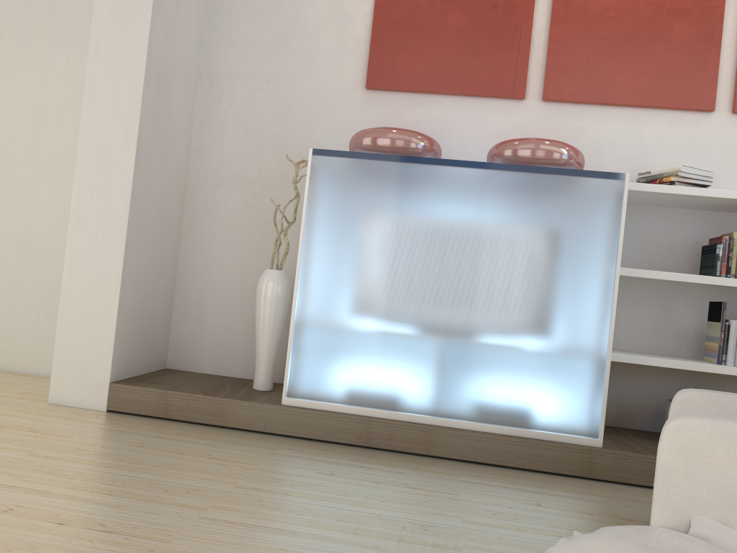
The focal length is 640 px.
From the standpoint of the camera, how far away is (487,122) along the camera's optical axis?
401 cm

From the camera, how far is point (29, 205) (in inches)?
174

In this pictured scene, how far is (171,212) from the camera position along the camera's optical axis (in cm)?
408

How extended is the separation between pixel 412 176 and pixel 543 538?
6.14 ft

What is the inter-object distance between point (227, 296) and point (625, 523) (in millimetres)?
2690

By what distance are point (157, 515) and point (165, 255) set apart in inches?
86.4

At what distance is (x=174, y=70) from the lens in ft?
12.8

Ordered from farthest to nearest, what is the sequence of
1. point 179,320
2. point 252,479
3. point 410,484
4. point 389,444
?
point 179,320, point 389,444, point 410,484, point 252,479

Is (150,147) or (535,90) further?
(535,90)

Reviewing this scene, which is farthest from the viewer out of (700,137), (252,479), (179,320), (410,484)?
(179,320)

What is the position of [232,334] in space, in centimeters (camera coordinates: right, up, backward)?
(-89, -38, -419)

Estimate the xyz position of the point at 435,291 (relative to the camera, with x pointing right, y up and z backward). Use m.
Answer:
(0.35, -0.08, -3.35)

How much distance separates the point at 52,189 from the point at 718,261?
420 cm

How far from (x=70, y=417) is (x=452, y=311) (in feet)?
6.77

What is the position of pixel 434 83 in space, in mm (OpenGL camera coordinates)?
(416, 1220, -4029)

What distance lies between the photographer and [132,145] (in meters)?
3.56

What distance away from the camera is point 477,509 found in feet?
8.42

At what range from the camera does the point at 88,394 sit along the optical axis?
3.55 m

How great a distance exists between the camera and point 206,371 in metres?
4.20

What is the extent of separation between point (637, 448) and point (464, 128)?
2.12 metres

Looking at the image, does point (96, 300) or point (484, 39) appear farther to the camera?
point (484, 39)

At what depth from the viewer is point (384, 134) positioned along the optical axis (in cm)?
349

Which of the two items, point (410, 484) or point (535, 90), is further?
point (535, 90)
